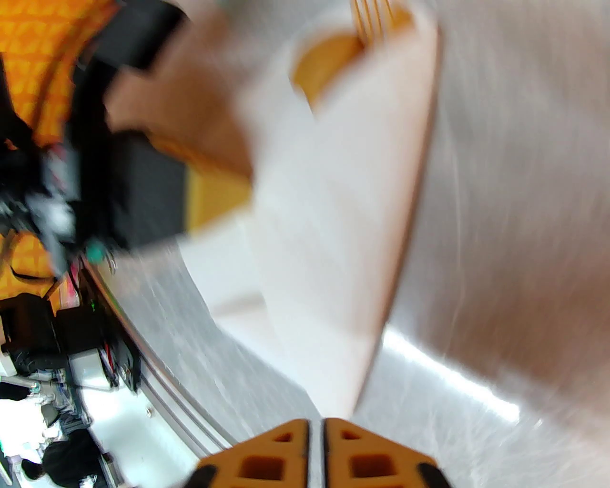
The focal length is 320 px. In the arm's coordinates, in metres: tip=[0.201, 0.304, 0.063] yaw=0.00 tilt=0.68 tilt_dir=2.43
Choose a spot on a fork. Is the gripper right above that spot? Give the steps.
Fork: pixel (375, 23)
Spot straight below the gripper: (379, 362)
Gap right in the picture ≈ 0.007 m
Gap up in the picture ≈ 0.163 m
Picture right, in the arm's axes = (cos(yaw), sin(yaw)) = (cos(0.00), sin(0.00)) = (1.000, 0.000)
Picture up, in the arm's axes = (-sin(yaw), cos(yaw)) = (0.000, 1.000)
Move = gap right · picture right + gap up · picture up = 0.007 · (1.000, 0.000) + 0.163 · (0.000, 1.000) = (0.007, 0.163) m
New position = tip + move = (0.201, 0.304) + (0.007, 0.163) = (0.208, 0.467) m
Length of the move = √(0.007² + 0.163²) = 0.163 m
Lined up (within 0.02 m)? 0.163 ≥ 0.02, so no
